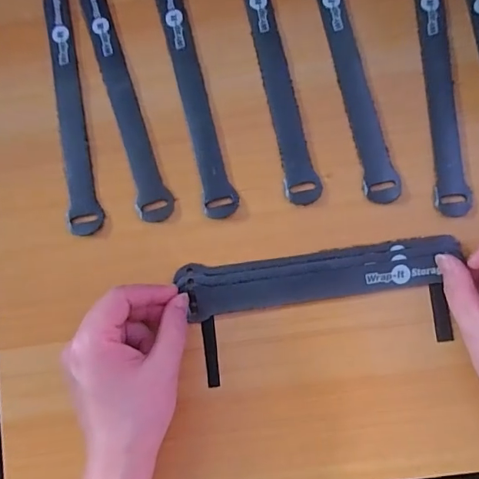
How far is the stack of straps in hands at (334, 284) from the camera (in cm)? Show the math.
Edges: (179, 291), (461, 258)
Actual size ≈ 20.0 cm
Size in the image = √((461 − 179)² + (291 − 258)²) = 284 px
Focal length ≈ 460 px
Depth = focal length × actual size / size in the image = 460 × 20.0 / 284 = 32.4 cm
